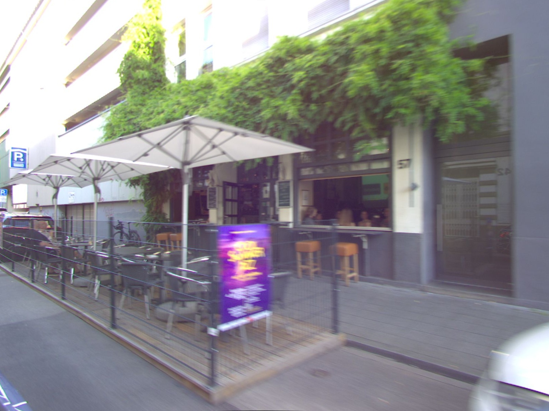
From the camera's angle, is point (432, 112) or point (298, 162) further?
point (298, 162)

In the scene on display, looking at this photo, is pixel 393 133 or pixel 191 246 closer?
pixel 393 133

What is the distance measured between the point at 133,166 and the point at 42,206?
62.3 ft

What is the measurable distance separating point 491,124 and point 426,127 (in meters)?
1.04

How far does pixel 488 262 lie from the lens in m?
5.68

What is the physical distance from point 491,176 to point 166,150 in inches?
200

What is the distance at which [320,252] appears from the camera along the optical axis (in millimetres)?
7298

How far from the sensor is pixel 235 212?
1005cm

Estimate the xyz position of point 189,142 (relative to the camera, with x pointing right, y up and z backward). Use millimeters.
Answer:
(-1361, 980, -5441)

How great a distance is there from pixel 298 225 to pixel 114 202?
993 centimetres

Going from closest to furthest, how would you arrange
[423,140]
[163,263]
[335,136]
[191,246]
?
[423,140] < [335,136] < [191,246] < [163,263]

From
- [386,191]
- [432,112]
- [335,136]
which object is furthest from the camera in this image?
[386,191]

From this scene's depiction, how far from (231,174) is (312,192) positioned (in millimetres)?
2812

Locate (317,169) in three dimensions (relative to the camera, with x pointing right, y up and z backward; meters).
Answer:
(0.93, 0.76, -7.55)

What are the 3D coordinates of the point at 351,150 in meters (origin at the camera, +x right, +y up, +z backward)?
(1.55, 1.08, -6.95)

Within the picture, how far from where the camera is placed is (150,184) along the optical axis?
11127mm

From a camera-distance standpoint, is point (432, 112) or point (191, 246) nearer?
point (432, 112)

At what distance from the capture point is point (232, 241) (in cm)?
966

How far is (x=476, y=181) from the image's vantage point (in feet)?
19.1

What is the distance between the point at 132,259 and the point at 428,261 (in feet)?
35.2

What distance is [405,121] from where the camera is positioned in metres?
6.02

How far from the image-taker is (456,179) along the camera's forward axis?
6.06m

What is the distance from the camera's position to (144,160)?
5.84m
